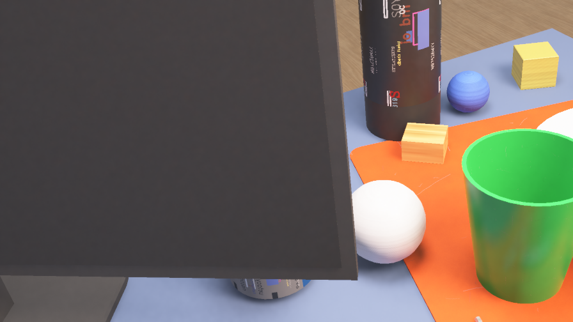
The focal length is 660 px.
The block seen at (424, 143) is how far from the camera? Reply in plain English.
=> About 60.8 centimetres.
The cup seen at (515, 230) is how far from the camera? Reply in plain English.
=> About 42.2 centimetres.
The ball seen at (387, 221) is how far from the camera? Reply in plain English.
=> About 47.9 centimetres.
